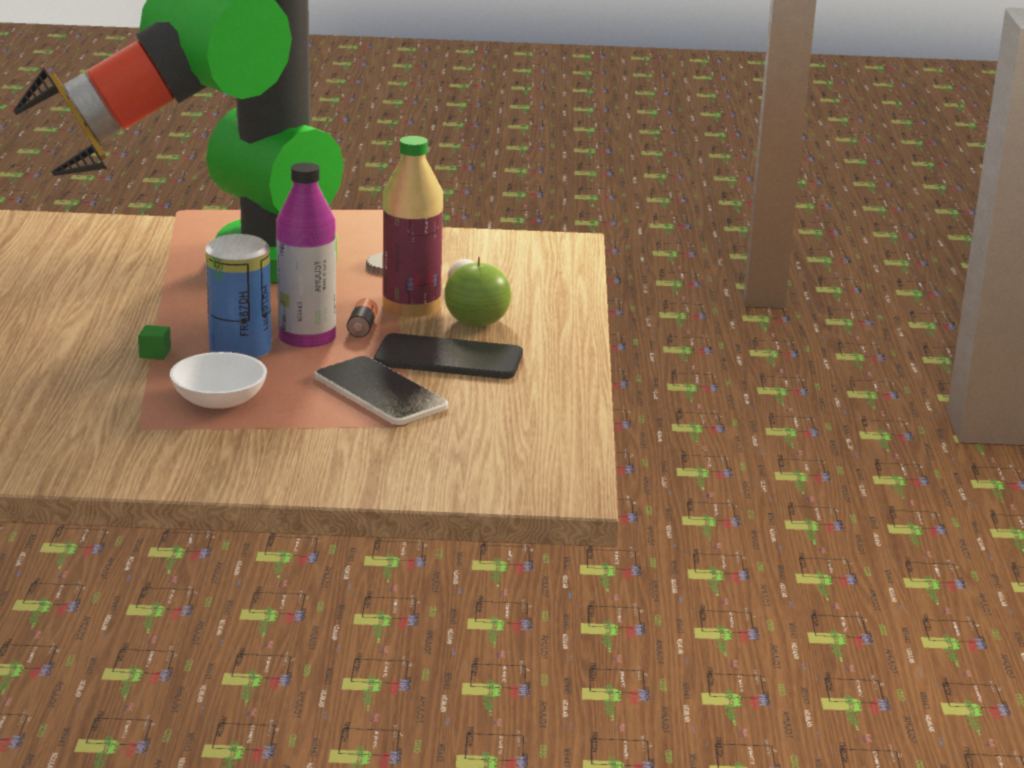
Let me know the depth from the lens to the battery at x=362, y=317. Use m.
About 2.11 m

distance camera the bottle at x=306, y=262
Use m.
About 2.05 m

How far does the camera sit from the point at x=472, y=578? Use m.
About 3.48 m

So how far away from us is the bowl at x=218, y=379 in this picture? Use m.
About 2.00 m

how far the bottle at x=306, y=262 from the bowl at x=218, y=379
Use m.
About 0.16 m

